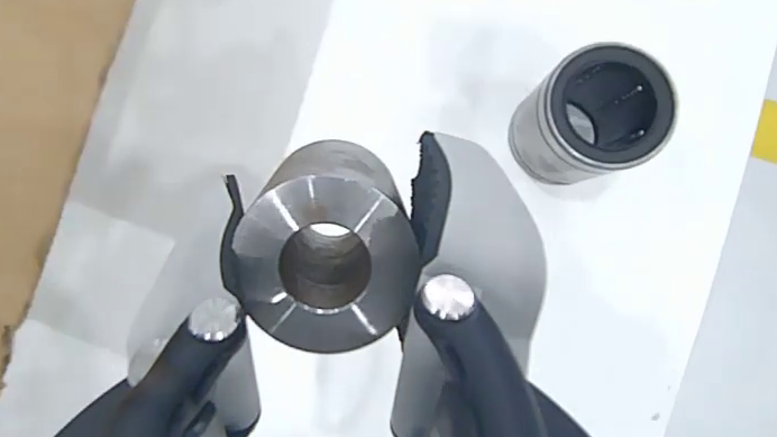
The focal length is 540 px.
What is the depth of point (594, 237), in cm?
26.9
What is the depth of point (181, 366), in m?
0.081
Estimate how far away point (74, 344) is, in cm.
29.9
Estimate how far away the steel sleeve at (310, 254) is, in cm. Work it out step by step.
Real size ≈ 3.3 cm
Opposite edges: (240, 281), (407, 218)
Apparent size = √((407 − 240)² + (281 − 218)²) = 178 px
Depth = focal length × real size / apparent size = 540 × 3.3 / 178 = 10.0 cm
